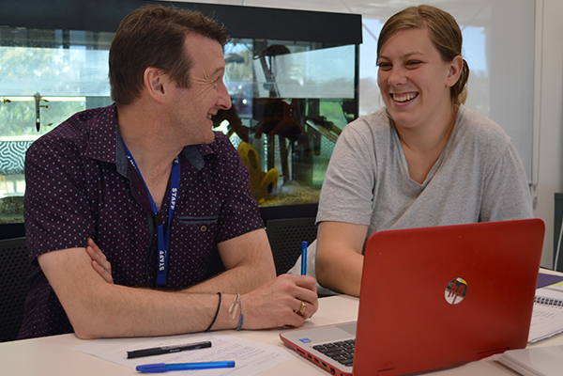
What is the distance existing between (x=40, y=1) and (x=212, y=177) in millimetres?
1280

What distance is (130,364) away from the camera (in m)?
0.91

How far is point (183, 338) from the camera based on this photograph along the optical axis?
1.06 m

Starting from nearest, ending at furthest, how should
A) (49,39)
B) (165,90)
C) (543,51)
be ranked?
(165,90) → (49,39) → (543,51)

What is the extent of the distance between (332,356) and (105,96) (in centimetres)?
209

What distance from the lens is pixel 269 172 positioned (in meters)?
2.93

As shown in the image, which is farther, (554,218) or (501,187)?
(554,218)

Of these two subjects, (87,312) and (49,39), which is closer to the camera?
(87,312)

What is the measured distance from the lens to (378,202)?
5.57 feet

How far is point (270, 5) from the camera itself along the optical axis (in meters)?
3.14

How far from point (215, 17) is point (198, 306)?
1748 millimetres

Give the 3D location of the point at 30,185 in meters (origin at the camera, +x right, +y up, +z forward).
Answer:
(-0.65, 0.01, 1.28)

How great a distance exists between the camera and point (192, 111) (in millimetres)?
1447

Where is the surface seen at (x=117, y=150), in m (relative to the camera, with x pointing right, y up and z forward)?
(-0.46, 0.10, 1.40)

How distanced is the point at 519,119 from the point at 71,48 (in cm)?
328

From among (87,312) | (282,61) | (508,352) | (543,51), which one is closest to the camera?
(508,352)

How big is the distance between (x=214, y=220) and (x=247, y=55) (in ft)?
4.97

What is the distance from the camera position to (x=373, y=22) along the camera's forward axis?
3.47 m

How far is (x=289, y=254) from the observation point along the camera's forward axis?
2.17 metres

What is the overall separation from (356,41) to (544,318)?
6.65 ft

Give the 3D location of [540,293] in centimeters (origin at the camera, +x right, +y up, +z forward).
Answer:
(70, -28, 134)

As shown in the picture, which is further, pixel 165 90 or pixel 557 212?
pixel 557 212

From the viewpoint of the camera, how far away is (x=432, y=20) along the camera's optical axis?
1.62 m
